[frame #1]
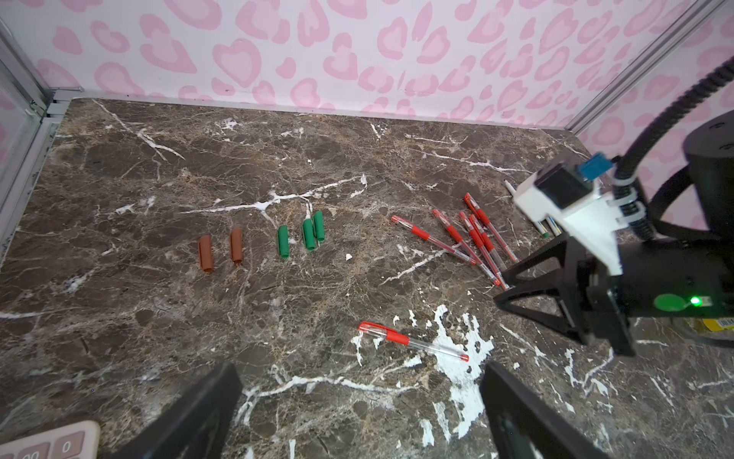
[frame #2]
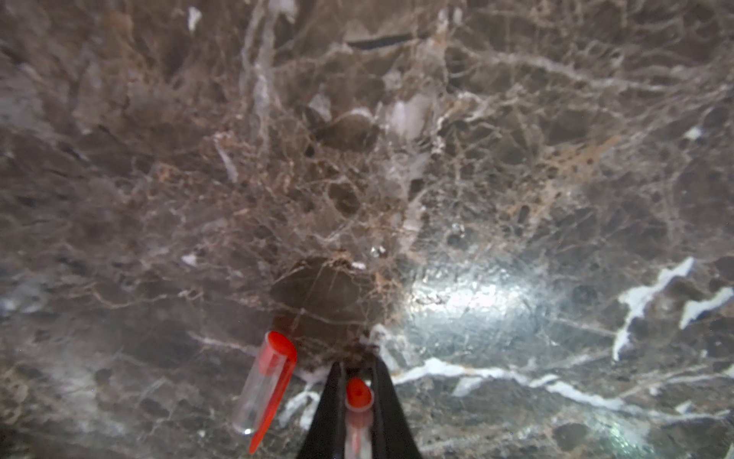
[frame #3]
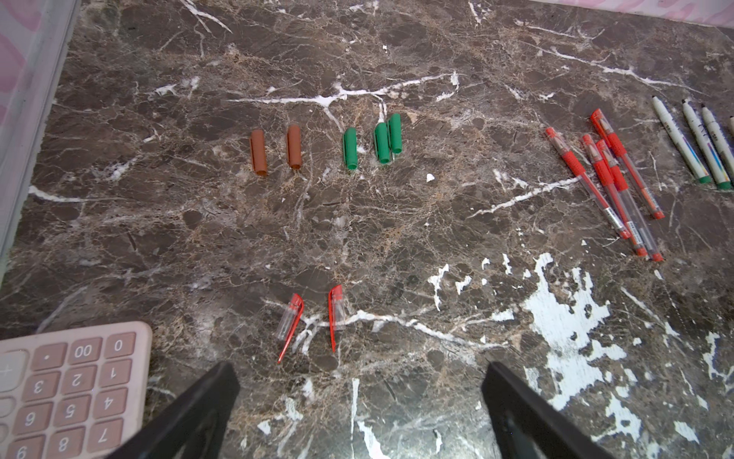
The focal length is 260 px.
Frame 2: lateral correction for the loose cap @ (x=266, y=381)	left by 3.0 centimetres
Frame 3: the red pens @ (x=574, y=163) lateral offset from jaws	right by 26.8 centimetres
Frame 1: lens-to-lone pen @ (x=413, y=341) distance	32.7 centimetres
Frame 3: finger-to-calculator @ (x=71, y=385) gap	21.4 centimetres
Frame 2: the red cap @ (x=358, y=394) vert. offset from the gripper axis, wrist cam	down by 0.6 centimetres
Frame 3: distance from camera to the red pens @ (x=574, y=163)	31.2 centimetres
